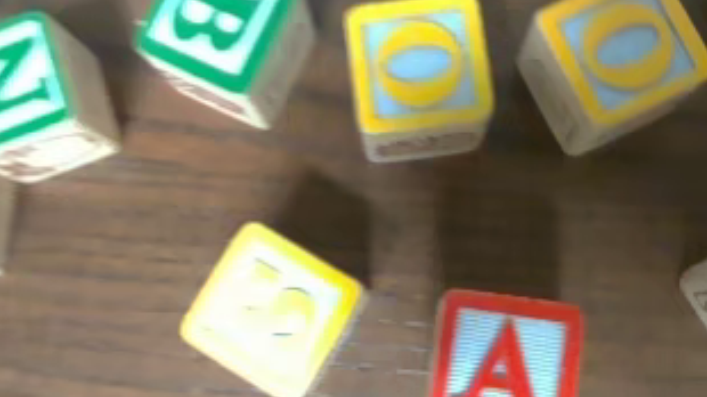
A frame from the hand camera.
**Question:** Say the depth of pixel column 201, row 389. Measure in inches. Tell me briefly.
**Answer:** About 7.3 inches.

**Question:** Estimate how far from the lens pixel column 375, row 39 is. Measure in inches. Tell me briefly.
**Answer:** I'd estimate 6.6 inches.

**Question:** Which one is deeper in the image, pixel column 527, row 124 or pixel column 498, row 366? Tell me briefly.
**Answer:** Pixel column 527, row 124, by depth.

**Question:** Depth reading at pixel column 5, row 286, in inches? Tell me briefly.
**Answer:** Somewhere near 7.7 inches.

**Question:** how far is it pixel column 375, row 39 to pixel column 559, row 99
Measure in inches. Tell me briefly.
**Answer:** Best guess: 1.8 inches.

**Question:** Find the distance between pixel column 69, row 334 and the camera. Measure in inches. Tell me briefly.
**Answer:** About 7.5 inches from the camera.

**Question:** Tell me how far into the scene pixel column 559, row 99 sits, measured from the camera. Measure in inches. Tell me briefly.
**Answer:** Looks like 6.8 inches.

